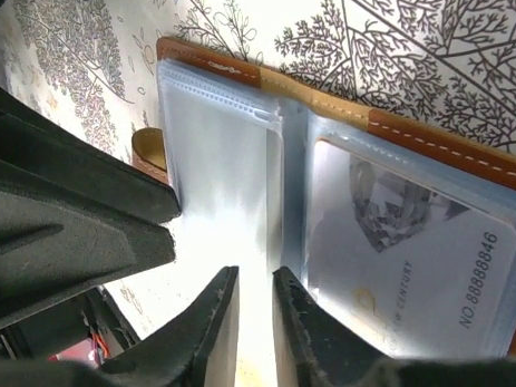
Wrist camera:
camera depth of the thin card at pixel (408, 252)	4.3 inches
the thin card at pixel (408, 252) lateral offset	1.4 inches to the right
